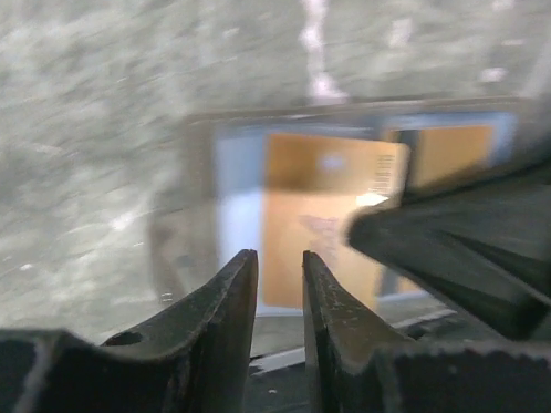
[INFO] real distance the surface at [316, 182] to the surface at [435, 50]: 7.4 cm
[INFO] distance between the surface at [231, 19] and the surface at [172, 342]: 12.0 cm
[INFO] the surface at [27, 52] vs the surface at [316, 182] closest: The surface at [27, 52]
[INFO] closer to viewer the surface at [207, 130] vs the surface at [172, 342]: The surface at [172, 342]
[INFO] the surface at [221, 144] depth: 17.3 cm
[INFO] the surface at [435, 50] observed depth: 17.7 cm
